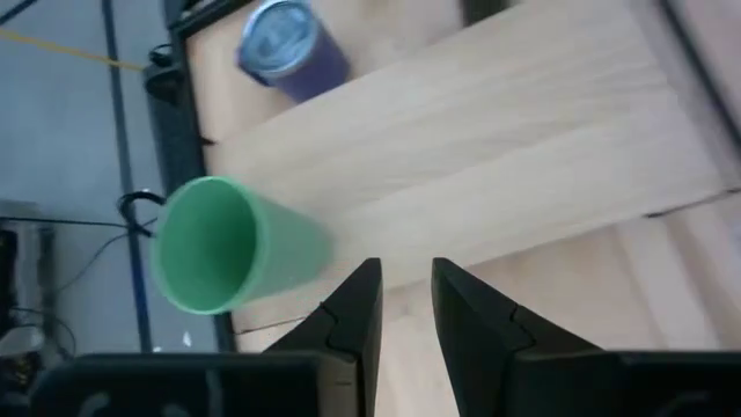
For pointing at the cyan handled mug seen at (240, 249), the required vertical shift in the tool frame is down.
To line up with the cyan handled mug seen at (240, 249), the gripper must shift left.
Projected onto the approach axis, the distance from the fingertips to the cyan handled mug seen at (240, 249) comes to 172 mm.
